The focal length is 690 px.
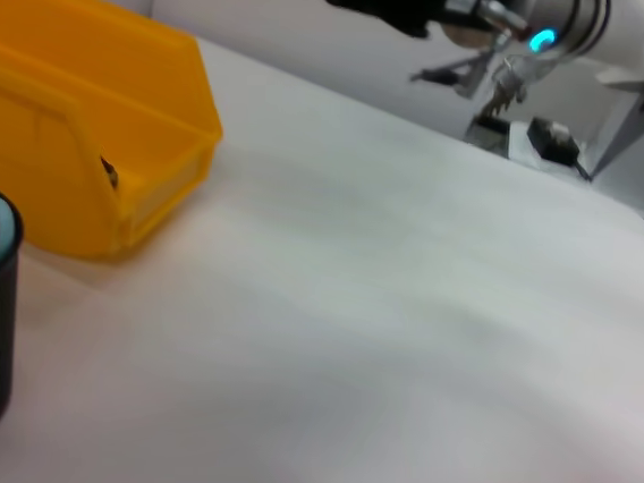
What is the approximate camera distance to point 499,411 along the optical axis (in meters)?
0.44

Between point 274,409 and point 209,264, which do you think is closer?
point 274,409

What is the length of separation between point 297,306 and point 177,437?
136mm

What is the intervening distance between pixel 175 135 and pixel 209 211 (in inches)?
2.46

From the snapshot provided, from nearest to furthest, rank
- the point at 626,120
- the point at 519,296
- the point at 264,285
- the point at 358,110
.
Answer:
the point at 264,285
the point at 519,296
the point at 358,110
the point at 626,120

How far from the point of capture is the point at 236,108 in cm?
68.9

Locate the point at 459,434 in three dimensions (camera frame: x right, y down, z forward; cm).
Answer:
(8.2, 11.5, 41.5)

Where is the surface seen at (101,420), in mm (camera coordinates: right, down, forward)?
(-112, 91, 353)

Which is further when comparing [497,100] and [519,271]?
[497,100]

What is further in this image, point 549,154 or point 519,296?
point 549,154

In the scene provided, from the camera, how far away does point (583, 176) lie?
234.6 centimetres

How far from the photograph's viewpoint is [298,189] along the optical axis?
59.3 centimetres

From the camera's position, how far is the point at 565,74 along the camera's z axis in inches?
104.03

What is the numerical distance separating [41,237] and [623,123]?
6.834 feet

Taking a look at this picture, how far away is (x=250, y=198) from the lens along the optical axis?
1.833ft

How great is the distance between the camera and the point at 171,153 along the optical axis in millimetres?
516

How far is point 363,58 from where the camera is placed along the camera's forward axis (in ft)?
2.69

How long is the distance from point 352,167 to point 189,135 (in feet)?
0.65

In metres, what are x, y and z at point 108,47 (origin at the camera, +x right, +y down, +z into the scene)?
(-0.151, -0.138, 0.492)

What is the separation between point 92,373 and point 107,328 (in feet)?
0.12

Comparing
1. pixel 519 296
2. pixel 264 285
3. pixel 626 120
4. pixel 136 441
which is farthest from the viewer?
pixel 626 120

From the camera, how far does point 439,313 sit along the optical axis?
1.661 feet

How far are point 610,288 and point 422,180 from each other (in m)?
0.19
